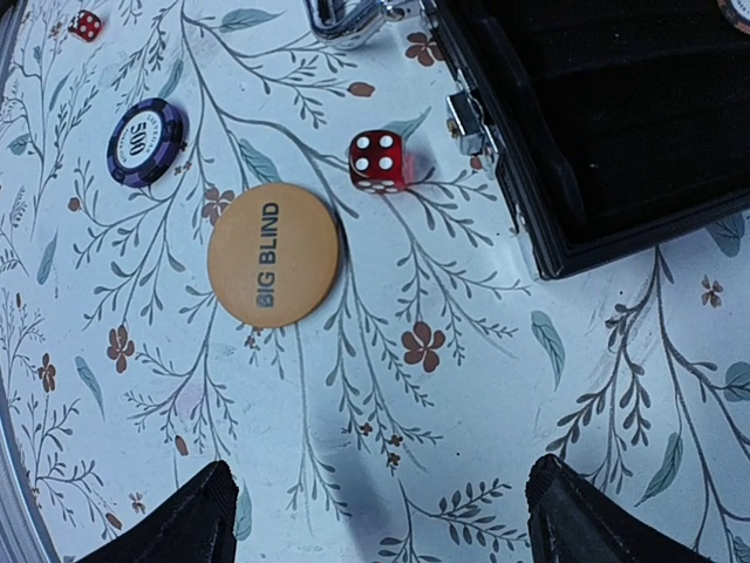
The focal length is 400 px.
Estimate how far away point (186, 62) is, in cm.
14.9
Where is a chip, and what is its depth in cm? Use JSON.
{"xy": [147, 137], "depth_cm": 14.0}
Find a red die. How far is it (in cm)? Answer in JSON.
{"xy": [376, 151], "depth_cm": 11.2}
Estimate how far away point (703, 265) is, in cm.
10.4
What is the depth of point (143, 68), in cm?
15.5
